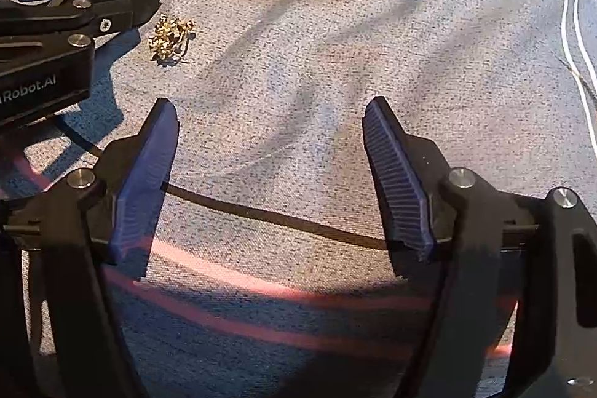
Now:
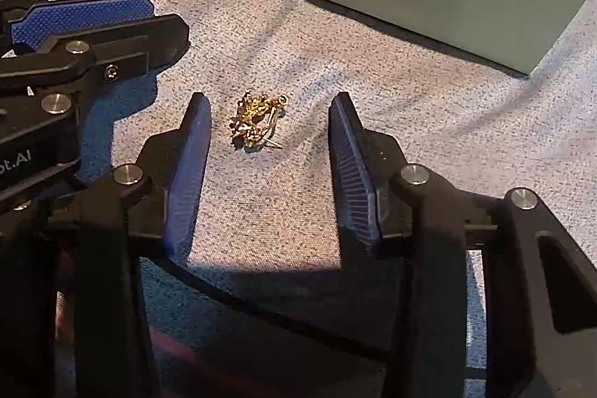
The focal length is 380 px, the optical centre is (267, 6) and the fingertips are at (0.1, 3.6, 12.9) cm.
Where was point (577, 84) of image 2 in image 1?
out of view
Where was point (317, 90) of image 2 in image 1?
[217, 16]
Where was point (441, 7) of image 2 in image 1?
out of view
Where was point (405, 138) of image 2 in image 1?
[291, 42]
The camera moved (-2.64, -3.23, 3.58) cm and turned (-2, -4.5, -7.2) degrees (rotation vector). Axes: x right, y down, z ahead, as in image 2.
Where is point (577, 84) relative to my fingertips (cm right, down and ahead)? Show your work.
Same point in image 1: out of view, so can't triangulate
Depth by eye ≈ 11.4 cm
Right of the camera ≈ 12.6 cm
Down from the camera ≈ 3.2 cm
Offset = (right, down, depth) - fingertips = (12.6, 3.2, 11.4) - (0.1, 3.6, 12.9) = (12.5, -0.4, -1.5) cm
If I closed now, would that point be between the fingertips? no
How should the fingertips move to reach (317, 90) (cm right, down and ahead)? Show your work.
Same point in image 1: (217, 16)
Lens distortion: small
Corrected for the turn = (217, 16) rotated by (2, 4.5, 7.2) degrees = (247, -2)
Shift in y = -2 - 90 = -92 px
Pixels from centre = -2 - 6 = -8 px
Depth = (focal length · move down - pixels from centre · move ahead) / shift = (380 · (-3.23) - (-8) · 3.58) / (-92) = (-1227.4 - (-28.64)) / (-92) = -1198.76 / (-92) = 13.0 cm
Right of the camera = (x - centre x) · depth / focal length = (317 - 267) · 13.0 / 380 = 1.7 cm
Down from the camera = (y - centre y) · depth / focal length = (90 - 6) · 13.0 / 380 = 2.9 cm
Offset = (right, down, depth) - fingertips = (1.7, 2.9, 13.0) - (0.1, 3.6, 12.9) = (1.6, -0.7, 0.1) cm
If I closed now, would that point be between the fingertips? yes
